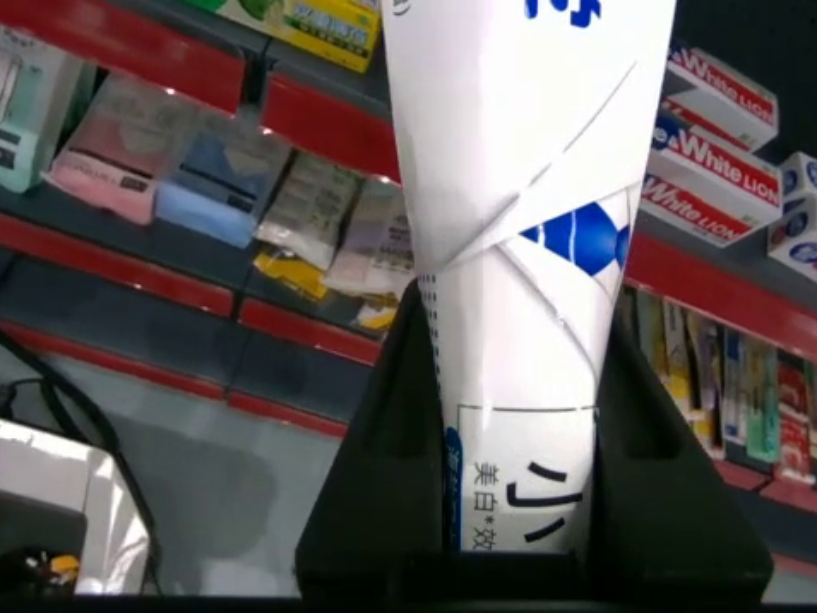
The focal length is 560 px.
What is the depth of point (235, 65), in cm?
33.3
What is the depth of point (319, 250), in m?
0.711
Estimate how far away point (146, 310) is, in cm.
102.4
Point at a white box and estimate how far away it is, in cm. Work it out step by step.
Pixel: (708, 168)
Edges: (700, 201), (730, 144)
Span in pixels = sqrt((730 - 700)^2 + (201 - 144)^2) = 64 px
True span ≈ 4.4 cm
Distance from the camera = focal length * true span / span in pixels = 560 * 4.4 / 64 = 38.5 cm
